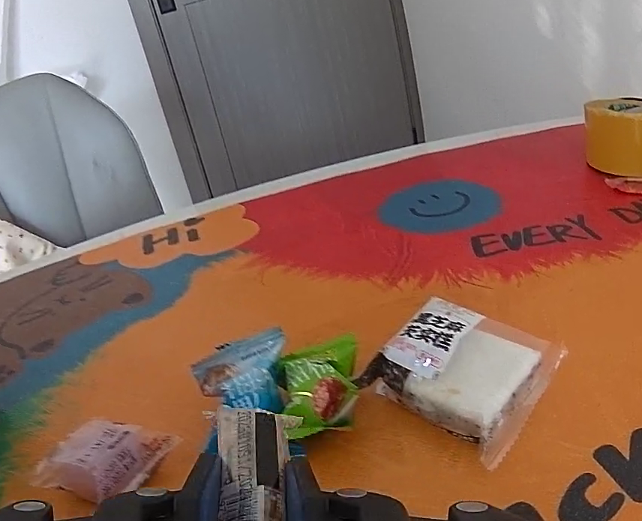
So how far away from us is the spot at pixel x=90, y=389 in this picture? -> approximately 11.7 inches
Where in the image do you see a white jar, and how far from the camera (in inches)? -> white jar not found
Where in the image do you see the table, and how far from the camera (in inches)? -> x=610, y=327, 10.5 inches
